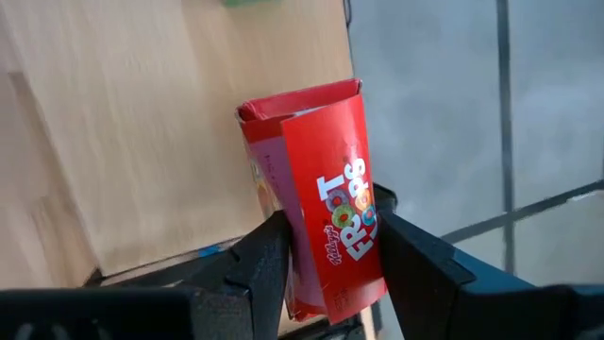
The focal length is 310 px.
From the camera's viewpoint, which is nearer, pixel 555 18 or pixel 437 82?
pixel 437 82

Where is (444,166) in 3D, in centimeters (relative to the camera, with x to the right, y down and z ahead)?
(68.9, -1.7, 152.9)

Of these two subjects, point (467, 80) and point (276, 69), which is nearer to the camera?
point (276, 69)

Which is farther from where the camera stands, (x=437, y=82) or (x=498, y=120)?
(x=498, y=120)

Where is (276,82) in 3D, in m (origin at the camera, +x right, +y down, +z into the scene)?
(-0.021, -0.060, 0.209)

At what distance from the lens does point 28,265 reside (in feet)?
1.015

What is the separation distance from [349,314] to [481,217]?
184.7cm

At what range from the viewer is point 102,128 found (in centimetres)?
18.2

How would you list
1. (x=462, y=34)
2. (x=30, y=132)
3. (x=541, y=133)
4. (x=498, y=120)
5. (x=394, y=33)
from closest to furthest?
(x=30, y=132), (x=394, y=33), (x=462, y=34), (x=498, y=120), (x=541, y=133)

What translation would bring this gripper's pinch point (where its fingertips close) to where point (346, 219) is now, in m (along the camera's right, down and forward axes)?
(0.001, -0.004, -0.021)

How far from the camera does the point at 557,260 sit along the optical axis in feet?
6.339

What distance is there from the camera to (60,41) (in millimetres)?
169

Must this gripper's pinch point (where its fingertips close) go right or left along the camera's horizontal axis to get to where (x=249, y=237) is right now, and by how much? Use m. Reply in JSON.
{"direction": "left", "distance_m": 0.026}

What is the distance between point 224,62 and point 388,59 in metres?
1.278

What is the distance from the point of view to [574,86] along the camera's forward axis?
171.9 centimetres

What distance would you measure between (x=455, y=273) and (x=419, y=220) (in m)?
1.588

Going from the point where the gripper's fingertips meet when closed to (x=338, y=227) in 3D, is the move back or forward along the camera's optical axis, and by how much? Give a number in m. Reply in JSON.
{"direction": "back", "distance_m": 0.021}

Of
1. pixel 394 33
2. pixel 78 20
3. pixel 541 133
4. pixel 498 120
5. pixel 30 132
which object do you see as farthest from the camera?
pixel 541 133

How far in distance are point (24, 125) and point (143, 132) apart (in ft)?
0.643

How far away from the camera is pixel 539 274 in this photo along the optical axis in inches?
74.87

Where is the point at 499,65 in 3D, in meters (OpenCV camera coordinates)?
(0.972, -0.529, 1.533)

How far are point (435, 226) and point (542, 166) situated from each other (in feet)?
2.554

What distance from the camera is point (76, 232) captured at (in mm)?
318

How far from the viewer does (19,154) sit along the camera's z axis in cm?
29.1

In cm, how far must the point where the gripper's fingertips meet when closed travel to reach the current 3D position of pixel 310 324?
36.1

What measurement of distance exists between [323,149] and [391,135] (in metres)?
1.381

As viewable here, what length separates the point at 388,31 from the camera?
4.302 ft
